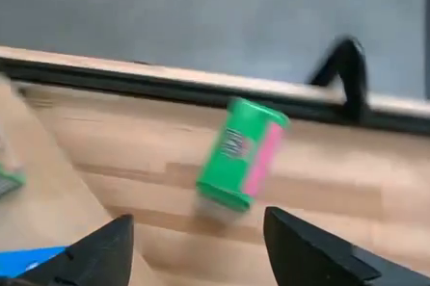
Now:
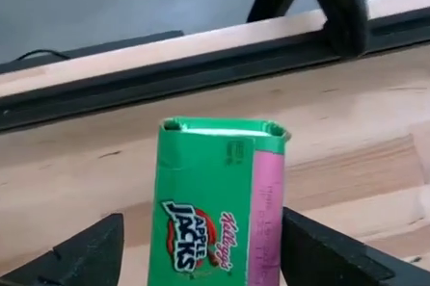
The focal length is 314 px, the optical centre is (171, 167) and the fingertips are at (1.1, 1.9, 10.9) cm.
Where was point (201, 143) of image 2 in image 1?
[250, 110]
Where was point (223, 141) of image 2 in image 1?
[259, 112]
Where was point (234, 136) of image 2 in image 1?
[265, 112]
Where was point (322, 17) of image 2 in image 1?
[344, 96]
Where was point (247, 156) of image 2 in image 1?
[267, 121]
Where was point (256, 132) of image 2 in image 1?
[275, 115]
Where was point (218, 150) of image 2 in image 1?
[256, 114]
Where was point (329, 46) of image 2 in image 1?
[340, 114]
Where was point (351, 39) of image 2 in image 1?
[354, 111]
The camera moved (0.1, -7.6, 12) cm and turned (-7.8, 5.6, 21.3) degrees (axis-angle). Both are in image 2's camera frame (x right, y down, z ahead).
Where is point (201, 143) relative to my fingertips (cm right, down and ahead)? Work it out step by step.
Match in image 1: (250, 110)
Lens distortion: small
With the camera's turn undone = (250, 110) rotated by (7.8, -5.6, -21.3) degrees = (187, 47)
Parallax in y = 47 - 143 = -96 px
Pixels from centre = 47 - 167 = -120 px
Depth = (focal length · move down - pixels from centre · move ahead) / parallax = (314 · (-7.6) - (-120) · 12) / (-96) = (-2386.4 - (-1440)) / (-96) = -946.4 / (-96) = 9.9 cm
Right of the camera = (x - centre x) · depth / focal length = (201 - 171) · 9.9 / 314 = 0.9 cm
Down from the camera = (y - centre y) · depth / focal length = (143 - 167) · 9.9 / 314 = -0.8 cm
Offset = (right, down, depth) - fingertips = (0.9, -0.8, 9.9) - (1.1, 1.9, 10.9) = (-0.2, -2.7, -1.0) cm
Between the fingers? no
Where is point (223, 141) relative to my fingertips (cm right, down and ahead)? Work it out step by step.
Match in image 1: (259, 112)
Lens distortion: small
With the camera's turn undone = (259, 112) rotated by (7.8, -5.6, -21.3) degrees = (196, 45)
Parallax in y = 45 - 141 = -96 px
Pixels from centre = 45 - 167 = -122 px
Depth = (focal length · move down - pixels from centre · move ahead) / parallax = (314 · (-7.6) - (-122) · 12) / (-96) = (-2386.4 - (-1464)) / (-96) = -922.4 / (-96) = 9.6 cm
Right of the camera = (x - centre x) · depth / focal length = (223 - 171) · 9.6 / 314 = 1.6 cm
Down from the camera = (y - centre y) · depth / focal length = (141 - 167) · 9.6 / 314 = -0.8 cm
Offset = (right, down, depth) - fingertips = (1.6, -0.8, 9.6) - (1.1, 1.9, 10.9) = (0.5, -2.7, -1.3) cm
Between the fingers? no
